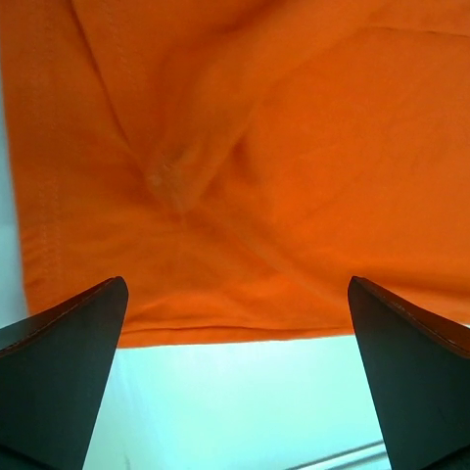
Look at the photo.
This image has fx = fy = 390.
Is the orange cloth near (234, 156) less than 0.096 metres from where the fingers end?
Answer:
Yep
